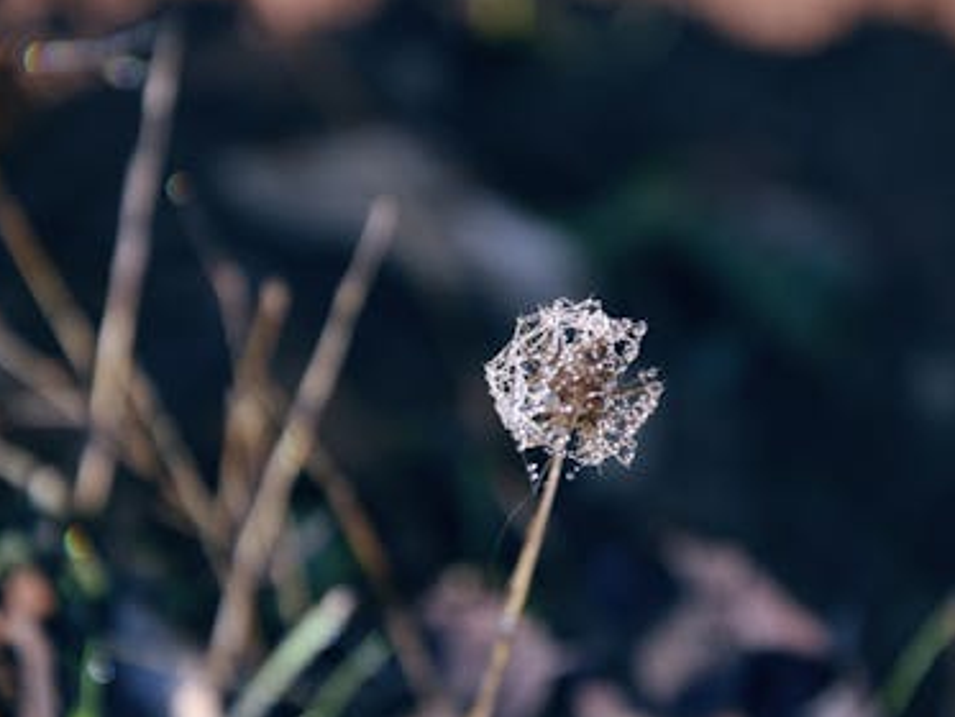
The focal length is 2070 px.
### The thin branch @ (126, 272) is how far from the camera, in mm? A rough figure will do.
243

### i need the depth for point (935, 249)
In mm, please. A rough figure will do.
280

### Compare the depth of point (835, 428) and the flower stem @ (505, 633); which is closer to the camera?
flower stem @ (505, 633)

### Point (533, 165) closer than point (444, 554)?
Nope.

### Quick check: how far is the thin branch @ (126, 272) from the flower stem @ (505, 633), in mm? A rough figure will do.
95

### Straight-line distance, point (835, 428) to point (533, 165), in mm? A rough figure will do.
54

### Can you measure point (935, 249) to point (444, 554), in mm? A rough figure will do.
87

